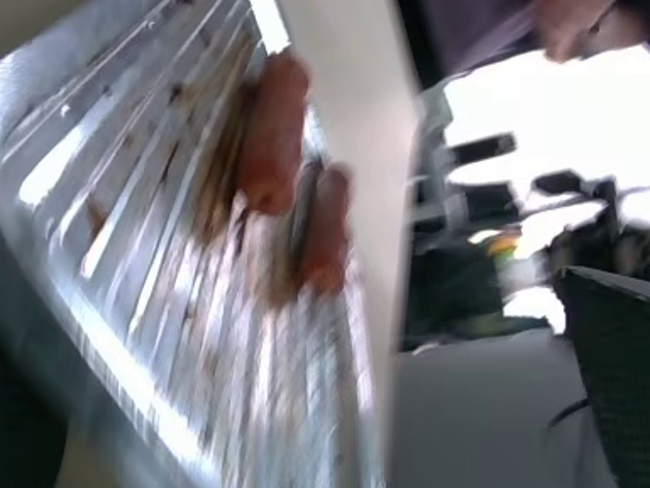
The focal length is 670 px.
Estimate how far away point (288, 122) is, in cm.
17.8
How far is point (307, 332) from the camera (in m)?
0.19
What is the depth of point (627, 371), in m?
0.08
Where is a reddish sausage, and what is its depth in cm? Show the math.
Position in the image: (269, 156)
Edges: (248, 127), (301, 137)
Apparent span = sqrt((301 - 248)^2 + (137 - 127)^2) = 54 px
Actual span ≈ 1.4 cm
Depth = focal length * actual span / apparent span = 670 * 1.4 / 54 = 17.4 cm
